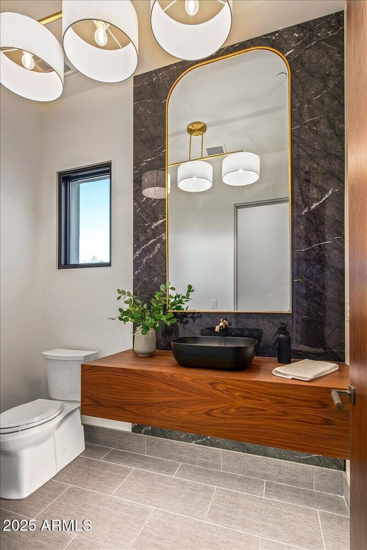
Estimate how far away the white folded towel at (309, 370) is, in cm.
160.5
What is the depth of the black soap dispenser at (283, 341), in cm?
186.1
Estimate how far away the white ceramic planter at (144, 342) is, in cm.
213.7
